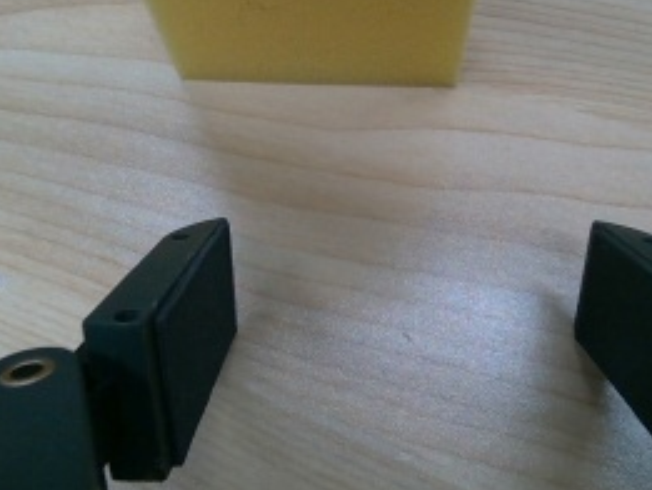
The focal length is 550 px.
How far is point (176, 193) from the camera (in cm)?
12.0
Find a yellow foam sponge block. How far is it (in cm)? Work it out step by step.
Pixel: (303, 8)
Endpoints: (153, 13), (470, 13)
Span in the image = 470 - 153 = 317 px
Physical span ~ 6.7 cm
Distance = focal length * physical span / span in the image = 550 * 6.7 / 317 = 11.6 cm
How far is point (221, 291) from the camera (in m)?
0.086
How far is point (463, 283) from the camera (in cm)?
11.0
